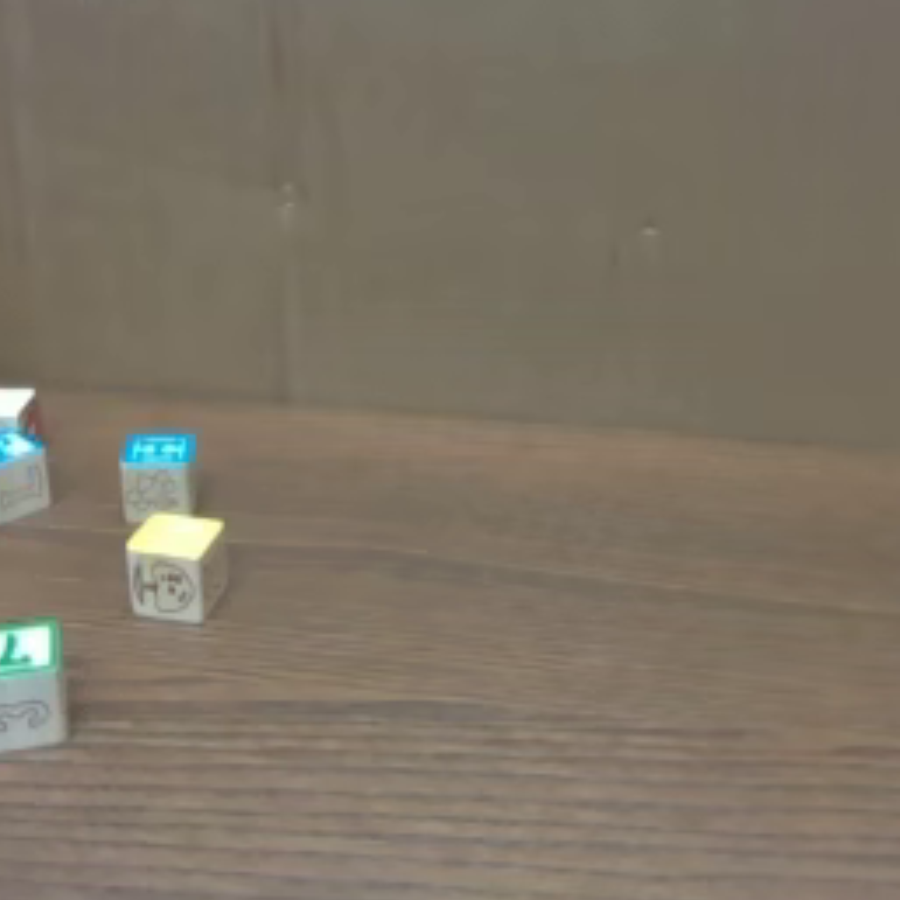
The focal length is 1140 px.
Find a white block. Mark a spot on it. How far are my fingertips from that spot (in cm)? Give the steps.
Where the fingertips would meet: pixel (470, 861), depth: about 9.5 cm
White block: pixel (12, 663), depth: about 36.9 cm
Ahead = object depth - fingertip depth = 36.9 - 9.5 = 27.4 cm
Right of the fingertips: about -15.0 cm
Down from the fingertips: about 3.7 cm
Total distance = sqrt(ahead^2 + right^2 + down^2) = sqrt(27.4^2 + (-15.0)^2 + 3.7^2) = 31.5 cm
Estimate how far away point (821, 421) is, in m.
0.62
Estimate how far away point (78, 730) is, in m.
0.39
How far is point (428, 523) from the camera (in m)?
0.53
